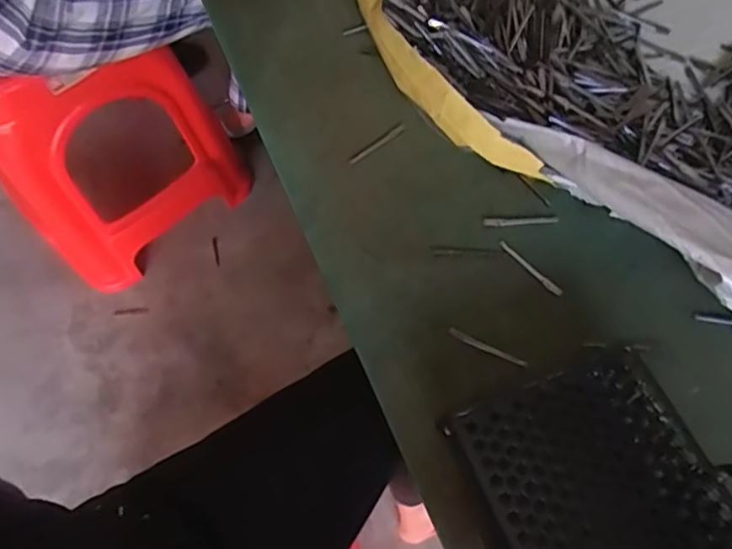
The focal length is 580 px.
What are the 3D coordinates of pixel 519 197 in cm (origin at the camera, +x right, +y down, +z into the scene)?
(14.0, -7.0, 52.7)

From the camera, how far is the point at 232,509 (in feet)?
1.686

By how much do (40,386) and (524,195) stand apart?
38.85 inches

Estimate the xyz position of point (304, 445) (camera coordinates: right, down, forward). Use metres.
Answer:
(-0.058, 0.162, 0.546)

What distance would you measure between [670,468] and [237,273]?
930mm

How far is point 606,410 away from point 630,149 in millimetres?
264

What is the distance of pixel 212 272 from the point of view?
46.32 inches

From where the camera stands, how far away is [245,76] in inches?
23.00

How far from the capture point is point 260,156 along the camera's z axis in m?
1.240

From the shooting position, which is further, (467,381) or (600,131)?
(600,131)

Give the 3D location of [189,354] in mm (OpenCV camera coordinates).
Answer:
(-338, 154, 1106)

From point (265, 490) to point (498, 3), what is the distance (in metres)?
0.527

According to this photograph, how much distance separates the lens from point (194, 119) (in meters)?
1.070

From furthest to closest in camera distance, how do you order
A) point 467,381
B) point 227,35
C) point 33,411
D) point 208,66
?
point 208,66 > point 33,411 > point 227,35 > point 467,381

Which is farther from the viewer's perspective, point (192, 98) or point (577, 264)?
point (192, 98)

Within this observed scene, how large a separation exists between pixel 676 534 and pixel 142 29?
0.810 metres

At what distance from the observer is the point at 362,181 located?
546 millimetres

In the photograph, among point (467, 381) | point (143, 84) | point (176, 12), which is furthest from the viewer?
point (143, 84)

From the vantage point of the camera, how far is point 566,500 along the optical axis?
0.355 metres

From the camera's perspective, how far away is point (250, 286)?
1.140 meters

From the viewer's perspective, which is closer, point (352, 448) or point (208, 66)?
point (352, 448)

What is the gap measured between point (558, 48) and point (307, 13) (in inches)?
10.54

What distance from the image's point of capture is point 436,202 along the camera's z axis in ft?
1.738
